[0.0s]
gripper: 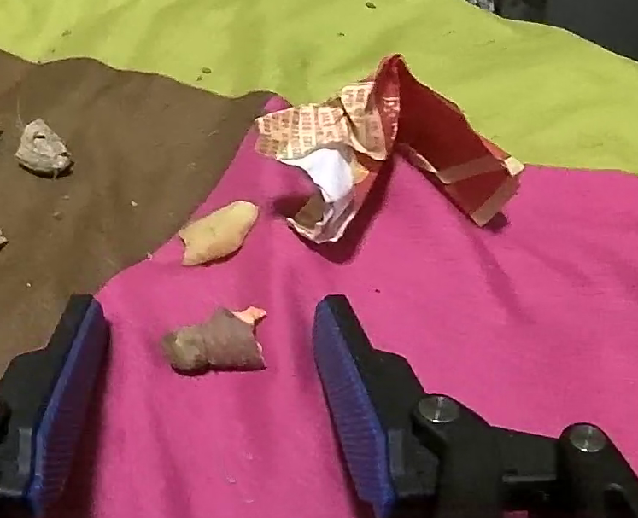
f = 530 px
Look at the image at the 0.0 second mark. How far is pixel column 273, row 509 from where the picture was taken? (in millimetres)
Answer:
97 mm or so.
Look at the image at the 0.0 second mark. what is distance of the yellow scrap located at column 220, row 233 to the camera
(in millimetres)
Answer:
Close to 141 mm.
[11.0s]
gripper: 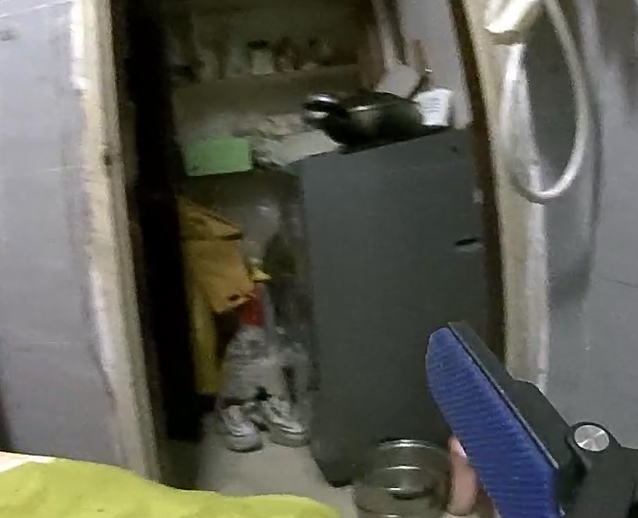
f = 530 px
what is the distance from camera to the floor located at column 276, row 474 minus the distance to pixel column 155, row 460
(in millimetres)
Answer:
The floor located at column 276, row 474 is farther by 497 mm.
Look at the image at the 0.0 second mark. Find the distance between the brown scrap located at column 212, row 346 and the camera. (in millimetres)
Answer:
About 114 mm from the camera.
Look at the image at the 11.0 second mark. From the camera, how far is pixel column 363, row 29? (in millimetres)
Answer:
It's roughly 1985 mm from the lens.
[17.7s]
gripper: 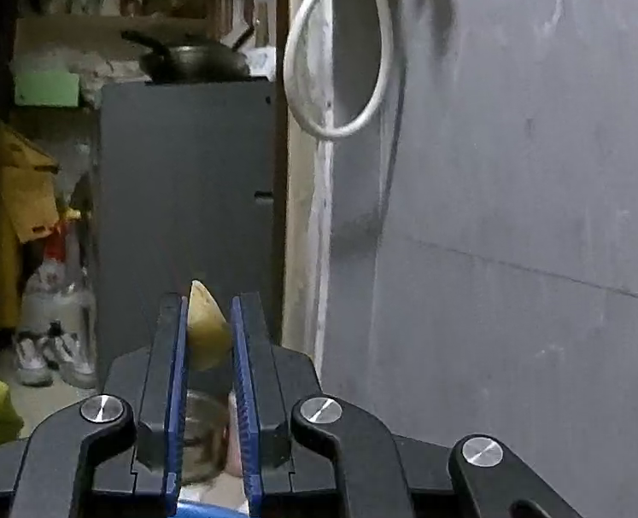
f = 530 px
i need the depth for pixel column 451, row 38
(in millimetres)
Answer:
653 mm, roughly.
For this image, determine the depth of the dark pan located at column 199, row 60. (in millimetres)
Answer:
It's roughly 1287 mm from the lens.
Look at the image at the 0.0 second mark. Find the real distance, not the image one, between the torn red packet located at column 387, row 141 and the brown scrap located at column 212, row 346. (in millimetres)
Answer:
My estimate is 72 mm.
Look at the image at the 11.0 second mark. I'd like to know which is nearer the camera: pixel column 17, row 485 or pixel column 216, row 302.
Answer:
The nearer one is pixel column 17, row 485.
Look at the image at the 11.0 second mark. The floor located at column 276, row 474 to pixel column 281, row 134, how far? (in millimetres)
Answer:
Around 1270 mm.
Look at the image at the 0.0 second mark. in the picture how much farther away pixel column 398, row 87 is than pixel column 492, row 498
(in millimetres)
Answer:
Looks like 77 mm.
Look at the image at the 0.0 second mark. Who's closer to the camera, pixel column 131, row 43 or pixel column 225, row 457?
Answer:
That would be pixel column 225, row 457.
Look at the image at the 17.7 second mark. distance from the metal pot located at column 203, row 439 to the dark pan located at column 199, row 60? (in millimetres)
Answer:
About 942 mm apart.
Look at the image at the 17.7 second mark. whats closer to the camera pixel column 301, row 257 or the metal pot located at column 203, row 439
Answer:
pixel column 301, row 257
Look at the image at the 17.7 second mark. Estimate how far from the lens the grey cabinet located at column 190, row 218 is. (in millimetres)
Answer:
It's about 1151 mm away.
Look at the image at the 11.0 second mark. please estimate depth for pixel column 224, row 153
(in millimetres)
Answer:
1908 mm from the camera.
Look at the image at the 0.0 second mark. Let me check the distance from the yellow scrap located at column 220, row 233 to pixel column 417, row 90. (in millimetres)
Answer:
Straight line: 68 mm.
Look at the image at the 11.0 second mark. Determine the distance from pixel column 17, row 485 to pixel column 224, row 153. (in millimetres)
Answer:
They're about 1616 mm apart.
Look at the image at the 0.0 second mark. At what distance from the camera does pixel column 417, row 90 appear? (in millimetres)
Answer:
141 mm from the camera.
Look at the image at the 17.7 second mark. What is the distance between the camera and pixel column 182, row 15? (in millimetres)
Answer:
Estimated at 1887 mm.
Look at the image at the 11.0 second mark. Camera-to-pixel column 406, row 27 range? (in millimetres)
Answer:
Close to 1757 mm.
